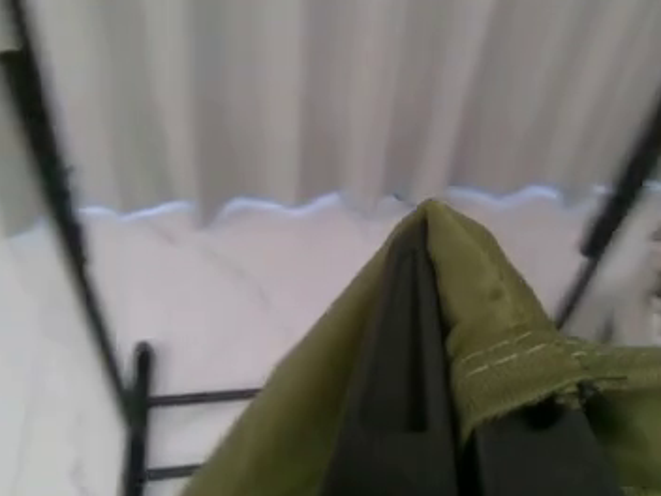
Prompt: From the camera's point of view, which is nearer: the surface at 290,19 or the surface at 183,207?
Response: The surface at 290,19

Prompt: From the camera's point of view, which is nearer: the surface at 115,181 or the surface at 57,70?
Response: The surface at 57,70

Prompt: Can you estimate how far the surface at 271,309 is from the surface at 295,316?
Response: 0.2 ft

